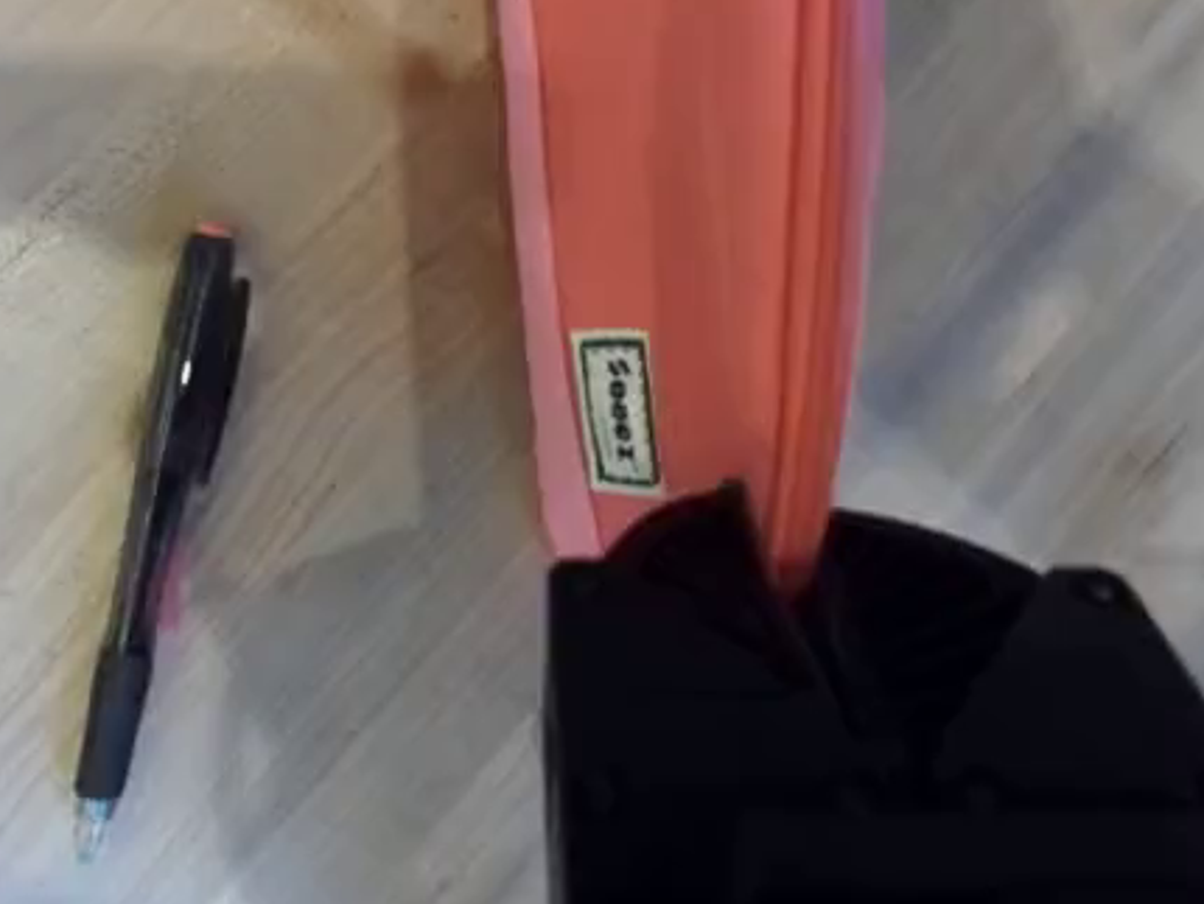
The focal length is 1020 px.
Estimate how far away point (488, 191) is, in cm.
25.0
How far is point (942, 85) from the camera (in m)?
0.291
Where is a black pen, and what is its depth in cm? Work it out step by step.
Position in the image: (161, 533)
Edges: (94, 848), (225, 235)
Size in the image = √((225 - 94)² + (848 - 235)²) = 627 px
Actual size ≈ 14.3 cm
Distance from the camera = focal length × actual size / size in the image = 1020 × 14.3 / 627 = 23.3 cm
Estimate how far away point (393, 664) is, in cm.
25.7
